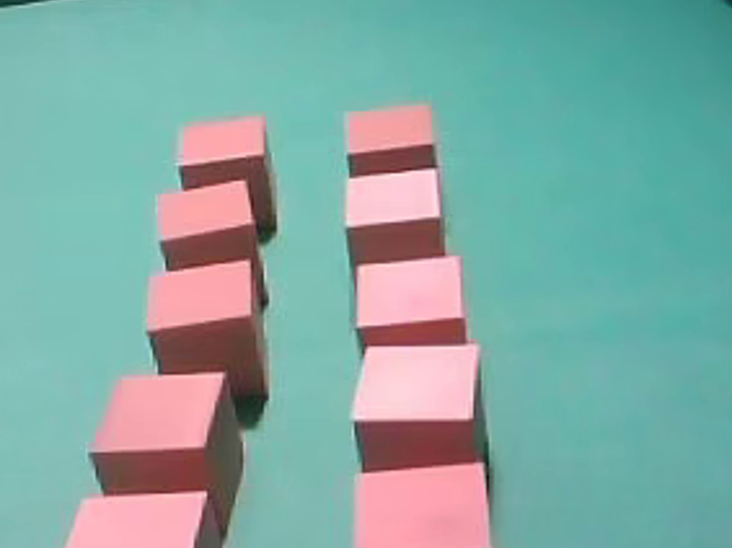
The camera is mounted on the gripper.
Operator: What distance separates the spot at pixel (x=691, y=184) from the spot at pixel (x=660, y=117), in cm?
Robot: 5.5
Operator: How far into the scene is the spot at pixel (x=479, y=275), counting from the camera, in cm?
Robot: 40.8
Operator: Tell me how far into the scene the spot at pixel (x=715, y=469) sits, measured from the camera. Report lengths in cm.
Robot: 31.5
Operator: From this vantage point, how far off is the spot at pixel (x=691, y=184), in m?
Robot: 0.440
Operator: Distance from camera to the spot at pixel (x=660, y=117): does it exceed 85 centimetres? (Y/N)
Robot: N.
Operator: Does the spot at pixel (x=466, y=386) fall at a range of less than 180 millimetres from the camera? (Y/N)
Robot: N.
